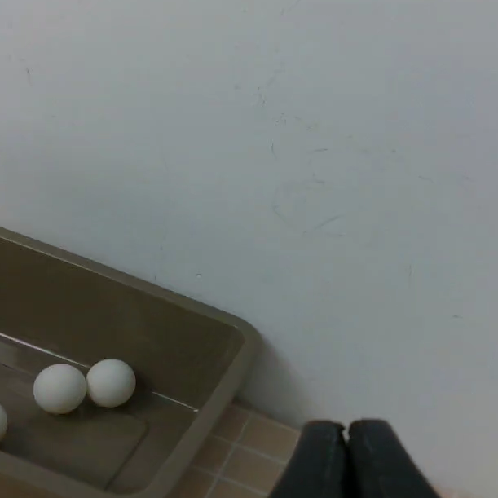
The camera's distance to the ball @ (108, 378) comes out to 61.0 centimeters.
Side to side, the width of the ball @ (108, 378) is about 3.9 centimeters.
